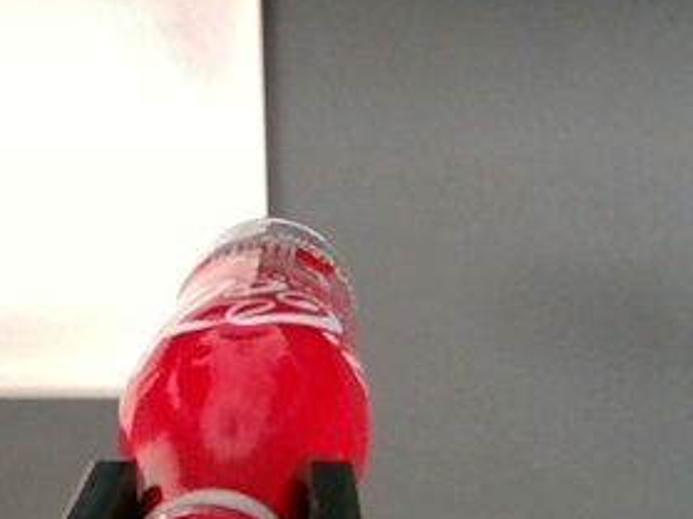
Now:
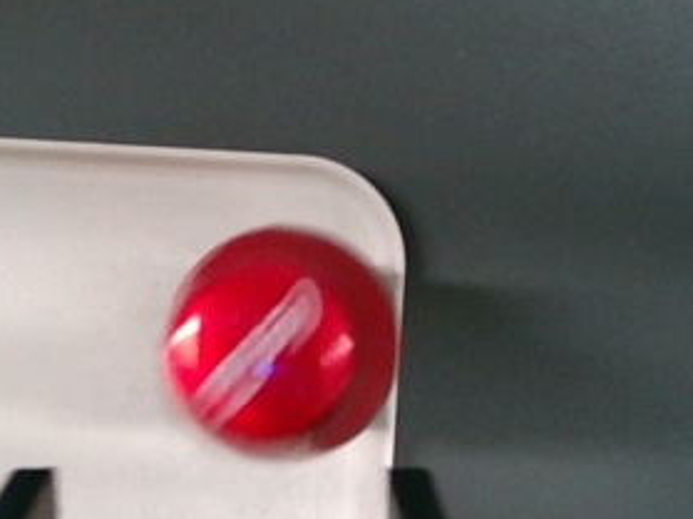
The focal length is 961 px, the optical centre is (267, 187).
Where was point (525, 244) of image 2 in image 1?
out of view
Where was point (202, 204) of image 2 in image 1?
out of view
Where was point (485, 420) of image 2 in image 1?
[317, 67]
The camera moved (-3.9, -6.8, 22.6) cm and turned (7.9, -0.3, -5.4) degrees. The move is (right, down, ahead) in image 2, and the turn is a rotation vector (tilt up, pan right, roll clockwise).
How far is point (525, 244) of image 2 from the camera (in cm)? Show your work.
Match in image 1: out of view, so can't triangulate
Depth by eye ~ 32.2 cm
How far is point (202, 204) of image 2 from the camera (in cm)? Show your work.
Match in image 1: out of view, so can't triangulate
Depth by eye ~ 33.0 cm
